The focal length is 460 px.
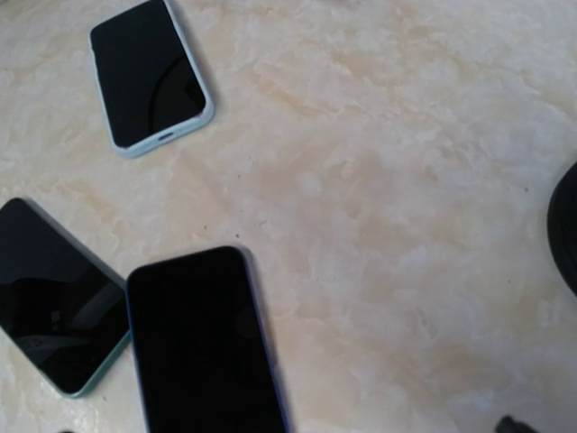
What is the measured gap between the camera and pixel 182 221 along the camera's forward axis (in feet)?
0.922

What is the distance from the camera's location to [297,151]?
0.951 feet

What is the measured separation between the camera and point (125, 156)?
11.97 inches

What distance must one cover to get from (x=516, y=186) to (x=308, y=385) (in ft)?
0.548

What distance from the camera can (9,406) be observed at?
0.246m

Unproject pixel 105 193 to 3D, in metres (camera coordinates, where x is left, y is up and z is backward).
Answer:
(0.121, 0.016, -0.299)

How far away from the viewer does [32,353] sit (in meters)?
0.250

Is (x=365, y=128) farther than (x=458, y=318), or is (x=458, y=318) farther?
(x=365, y=128)

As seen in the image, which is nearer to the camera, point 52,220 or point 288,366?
point 288,366

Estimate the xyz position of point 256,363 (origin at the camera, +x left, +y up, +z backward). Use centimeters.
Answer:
(1.4, -7.5, -23.1)

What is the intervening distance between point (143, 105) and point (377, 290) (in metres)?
0.202

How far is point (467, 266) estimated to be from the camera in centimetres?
24.3

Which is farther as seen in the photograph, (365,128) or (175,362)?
(365,128)

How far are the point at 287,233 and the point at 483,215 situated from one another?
115 mm

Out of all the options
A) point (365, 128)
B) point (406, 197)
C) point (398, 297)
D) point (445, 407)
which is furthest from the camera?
point (365, 128)

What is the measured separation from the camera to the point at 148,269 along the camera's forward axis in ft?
0.847

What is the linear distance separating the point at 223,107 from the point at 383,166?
0.389ft

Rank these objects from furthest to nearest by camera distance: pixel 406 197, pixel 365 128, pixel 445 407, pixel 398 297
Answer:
pixel 365 128 → pixel 406 197 → pixel 398 297 → pixel 445 407

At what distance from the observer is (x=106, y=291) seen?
0.261 m

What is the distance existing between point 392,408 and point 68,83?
34.0 centimetres

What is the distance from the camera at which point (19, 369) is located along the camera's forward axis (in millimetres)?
255

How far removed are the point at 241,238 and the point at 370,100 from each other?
126 mm

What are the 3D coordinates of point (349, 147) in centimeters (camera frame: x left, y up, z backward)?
(-4.1, 4.4, -28.6)
